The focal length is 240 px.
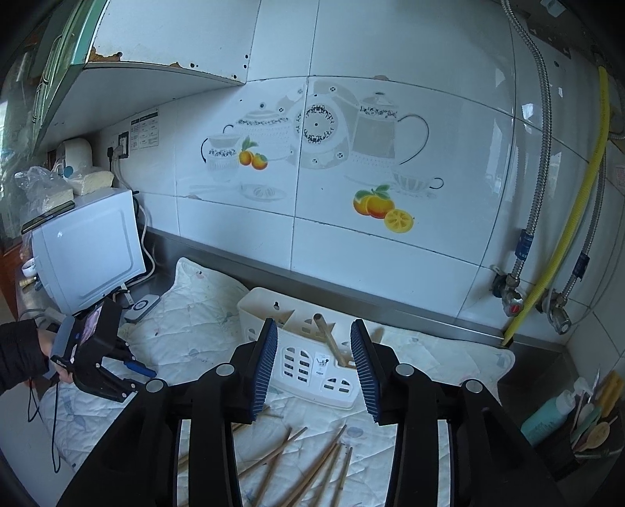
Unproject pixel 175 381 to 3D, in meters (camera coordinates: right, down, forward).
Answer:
(-0.227, 0.195, 0.323)

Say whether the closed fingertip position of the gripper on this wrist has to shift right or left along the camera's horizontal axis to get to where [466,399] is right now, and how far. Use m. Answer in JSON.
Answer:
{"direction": "right", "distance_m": 0.049}

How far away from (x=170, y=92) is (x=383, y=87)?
0.396 metres

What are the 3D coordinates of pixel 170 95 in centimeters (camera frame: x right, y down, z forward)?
(-30.0, -36.0, 34.7)

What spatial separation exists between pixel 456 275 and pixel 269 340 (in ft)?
1.165

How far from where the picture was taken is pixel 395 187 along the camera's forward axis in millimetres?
332

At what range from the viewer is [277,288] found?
466mm

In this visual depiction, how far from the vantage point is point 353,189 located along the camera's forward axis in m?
0.359

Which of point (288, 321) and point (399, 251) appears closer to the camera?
point (288, 321)

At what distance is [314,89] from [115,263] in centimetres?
59.8

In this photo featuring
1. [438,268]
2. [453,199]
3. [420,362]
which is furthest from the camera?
[420,362]

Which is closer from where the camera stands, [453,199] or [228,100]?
[453,199]

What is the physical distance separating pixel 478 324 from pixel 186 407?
0.461 m

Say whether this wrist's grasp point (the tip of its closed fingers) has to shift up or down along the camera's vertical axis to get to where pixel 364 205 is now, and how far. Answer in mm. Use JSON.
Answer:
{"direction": "up", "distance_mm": 130}

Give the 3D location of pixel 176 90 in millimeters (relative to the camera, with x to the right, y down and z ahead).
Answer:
(-262, -339, 317)

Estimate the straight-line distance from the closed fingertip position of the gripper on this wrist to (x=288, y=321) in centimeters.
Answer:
20.1

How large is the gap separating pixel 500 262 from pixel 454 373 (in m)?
0.224

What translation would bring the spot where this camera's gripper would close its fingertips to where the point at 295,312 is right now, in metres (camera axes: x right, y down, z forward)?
(-0.025, 0.032, 0.212)

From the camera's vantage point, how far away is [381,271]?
0.398 metres

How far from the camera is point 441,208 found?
31.7 centimetres

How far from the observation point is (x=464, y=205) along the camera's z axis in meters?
0.300

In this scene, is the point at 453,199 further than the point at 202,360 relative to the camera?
No

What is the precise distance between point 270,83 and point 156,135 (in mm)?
360

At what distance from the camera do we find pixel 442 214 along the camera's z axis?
0.320 metres

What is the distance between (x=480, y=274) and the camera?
12.92 inches

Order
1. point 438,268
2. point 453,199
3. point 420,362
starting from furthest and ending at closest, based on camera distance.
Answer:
point 420,362, point 438,268, point 453,199

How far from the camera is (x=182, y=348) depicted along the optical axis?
38.7 centimetres
